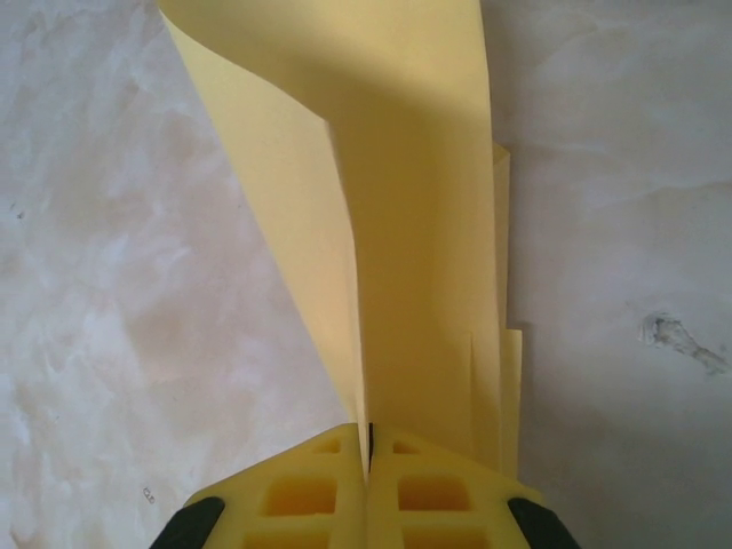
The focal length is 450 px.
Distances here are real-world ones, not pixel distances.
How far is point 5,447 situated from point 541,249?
18.9cm

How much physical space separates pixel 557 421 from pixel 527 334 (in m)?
0.017

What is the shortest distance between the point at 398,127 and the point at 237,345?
0.071 meters

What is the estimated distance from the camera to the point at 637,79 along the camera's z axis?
9.2 cm

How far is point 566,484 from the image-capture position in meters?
0.082

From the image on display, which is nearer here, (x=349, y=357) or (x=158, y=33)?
(x=349, y=357)

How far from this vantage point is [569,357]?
3.40 inches

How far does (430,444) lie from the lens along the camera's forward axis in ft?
0.264

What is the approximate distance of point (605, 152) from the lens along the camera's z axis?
92 mm

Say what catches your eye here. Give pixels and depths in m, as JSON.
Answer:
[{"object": "folded yellow paper", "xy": [423, 229], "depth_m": 0.106}, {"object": "table", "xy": [114, 286], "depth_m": 0.151}]

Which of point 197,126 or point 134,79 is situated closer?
point 197,126

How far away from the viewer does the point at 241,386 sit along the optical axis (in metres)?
0.119

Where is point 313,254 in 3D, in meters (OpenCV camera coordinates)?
(-0.013, -0.006, 0.113)

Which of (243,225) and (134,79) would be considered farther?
(134,79)

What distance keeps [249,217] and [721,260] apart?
11.1cm

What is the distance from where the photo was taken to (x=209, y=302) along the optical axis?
0.130m

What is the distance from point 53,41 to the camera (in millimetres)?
213

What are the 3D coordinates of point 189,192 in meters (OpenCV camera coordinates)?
(-0.057, -0.028, 0.145)
